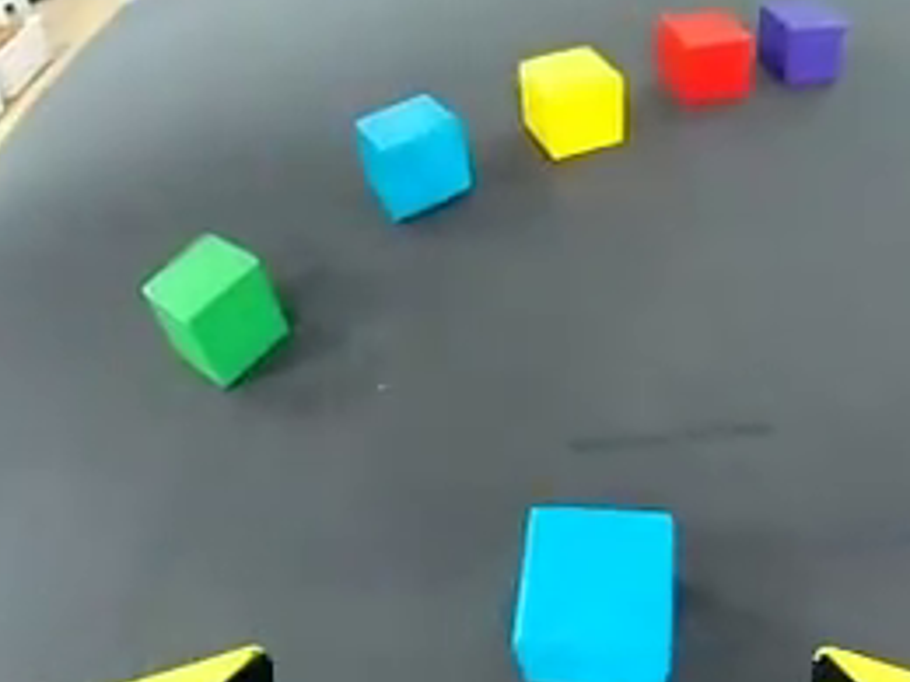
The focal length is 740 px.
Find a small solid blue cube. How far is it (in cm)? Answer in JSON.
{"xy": [596, 599], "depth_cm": 13.6}
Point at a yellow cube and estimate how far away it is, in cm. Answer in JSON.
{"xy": [572, 92], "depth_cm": 25.5}
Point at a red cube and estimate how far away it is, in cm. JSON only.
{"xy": [705, 50], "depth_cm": 27.7}
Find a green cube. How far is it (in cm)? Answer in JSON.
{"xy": [215, 302], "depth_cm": 19.4}
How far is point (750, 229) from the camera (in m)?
0.243
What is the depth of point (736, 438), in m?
0.192
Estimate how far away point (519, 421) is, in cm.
19.9
